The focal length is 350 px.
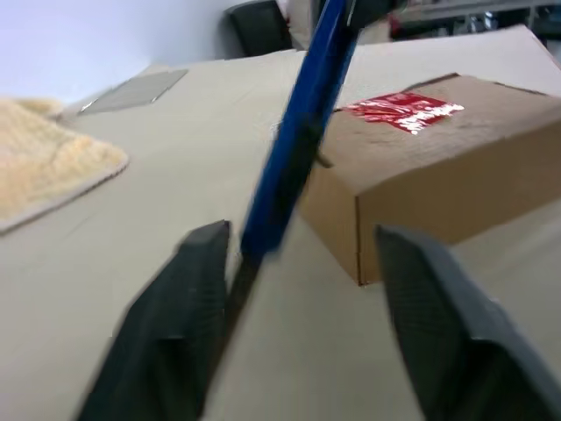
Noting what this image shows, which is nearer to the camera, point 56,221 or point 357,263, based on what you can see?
point 357,263

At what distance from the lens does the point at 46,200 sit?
33.3 centimetres

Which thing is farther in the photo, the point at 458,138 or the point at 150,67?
the point at 150,67

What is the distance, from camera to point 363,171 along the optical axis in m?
0.17

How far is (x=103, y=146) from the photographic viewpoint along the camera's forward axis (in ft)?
1.34

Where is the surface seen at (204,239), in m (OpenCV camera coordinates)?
(-0.018, 0.007, 0.084)

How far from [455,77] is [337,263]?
0.18m

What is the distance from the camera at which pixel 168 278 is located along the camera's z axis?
7.1cm

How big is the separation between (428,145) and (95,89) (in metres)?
0.73

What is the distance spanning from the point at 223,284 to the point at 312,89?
0.213ft

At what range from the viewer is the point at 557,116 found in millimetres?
185

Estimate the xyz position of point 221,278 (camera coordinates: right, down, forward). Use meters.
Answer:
(-0.015, 0.017, 0.086)

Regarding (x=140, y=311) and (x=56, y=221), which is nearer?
(x=140, y=311)

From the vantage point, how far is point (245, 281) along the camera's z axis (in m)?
0.10

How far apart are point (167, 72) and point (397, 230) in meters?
0.82

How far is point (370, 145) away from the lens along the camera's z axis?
19.2cm

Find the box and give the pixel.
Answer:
(438, 184)

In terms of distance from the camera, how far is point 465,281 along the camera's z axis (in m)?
0.07

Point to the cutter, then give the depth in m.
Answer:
[298, 140], 0.102 m
